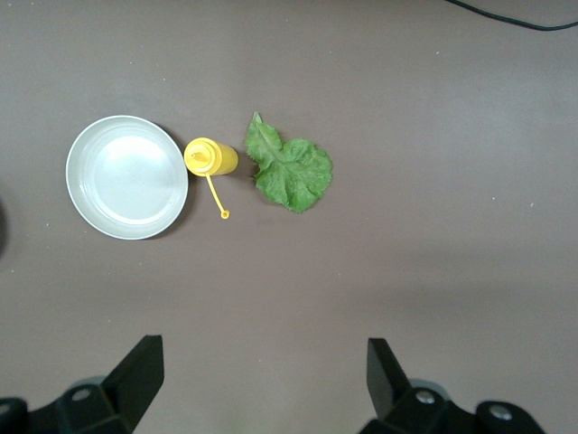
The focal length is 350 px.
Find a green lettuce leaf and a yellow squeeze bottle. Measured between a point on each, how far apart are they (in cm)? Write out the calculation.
Green lettuce leaf: at (293, 175), depth ≈ 56.5 cm
Yellow squeeze bottle: at (209, 157), depth ≈ 42.7 cm
Offset in the image plane ≈ 10.4 cm
Depth offset = 56.5 - 42.7 = 13.8 cm
Total distance = √(offset in the image plane² + depth offset²) = √(10.4² + 13.8²) = 17.3 cm
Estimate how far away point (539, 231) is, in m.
0.579
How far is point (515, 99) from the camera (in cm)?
54.9
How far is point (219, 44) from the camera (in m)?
0.547
